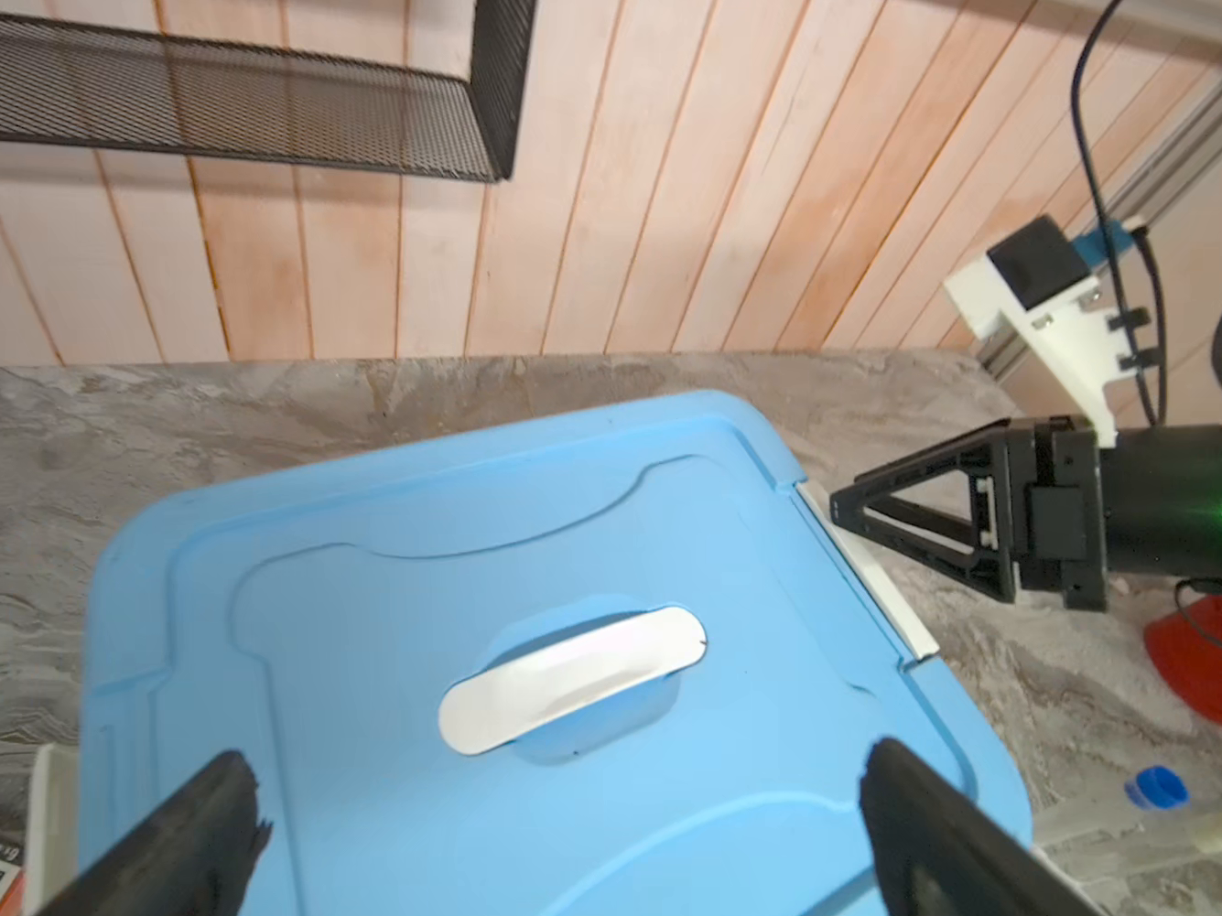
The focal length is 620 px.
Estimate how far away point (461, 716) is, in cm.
22.4
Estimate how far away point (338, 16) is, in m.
0.38
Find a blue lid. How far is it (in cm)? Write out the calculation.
Location: (351, 613)
Opposite edges: (82, 675), (955, 675)
Size in the image = 955 - 82 = 873 px
Real size ≈ 34.7 cm
Distance = focal length · real size / size in the image = 620 · 34.7 / 873 = 24.6 cm
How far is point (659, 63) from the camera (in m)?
0.45
